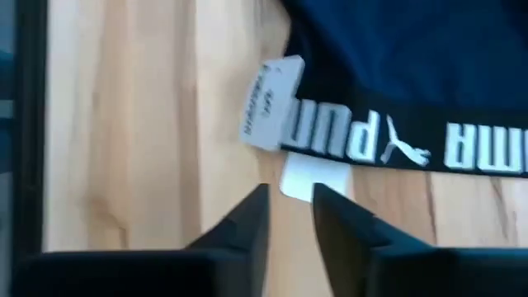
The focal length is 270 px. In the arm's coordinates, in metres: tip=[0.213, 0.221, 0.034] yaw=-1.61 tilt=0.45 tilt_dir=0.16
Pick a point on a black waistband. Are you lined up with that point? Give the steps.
Black waistband: at (396, 143)
Going straight down, the gripper lands at: (292, 188)
Offset right in the image ~ 0.059 m
Offset up in the image ~ 0.025 m
Image right, in the arm's axes = (cos(yaw), sin(yaw)) = (cos(-1.61), sin(-1.61)) = (-0.039, -0.999)
Image up, in the arm's axes = (-sin(yaw), cos(yaw)) = (0.999, -0.039)
Move = offset right * image right + offset up * image up = 0.059 * (-0.039, -0.999) + 0.025 * (0.999, -0.039) = (0.023, -0.060) m
Target = tip + move = (0.213, 0.221) + (0.023, -0.060) = (0.236, 0.161) m
Length of the move = sqrt(0.023**2 + (-0.060)**2) = 0.064 m
Lined up (within 0.02 m)? 0.064 >= 0.02, so no
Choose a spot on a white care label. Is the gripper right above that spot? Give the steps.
White care label: at (264, 102)
Going straight down, the gripper lands at: (292, 188)
Offset right in the image ~ -0.016 m
Offset up in the image ~ 0.049 m
Image right, in the arm's axes = (cos(yaw), sin(yaw)) = (cos(-1.61), sin(-1.61)) = (-0.039, -0.999)
Image up, in the arm's axes = (-sin(yaw), cos(yaw)) = (0.999, -0.039)
Move = offset right * image right + offset up * image up = -0.016 * (-0.039, -0.999) + 0.049 * (0.999, -0.039) = (0.050, 0.014) m
Target = tip + move = (0.213, 0.221) + (0.050, 0.014) = (0.263, 0.235) m
Length of the move = sqrt(0.050**2 + 0.014**2) = 0.052 m
Lined up (within 0.02 m)? 0.052 >= 0.02, so no
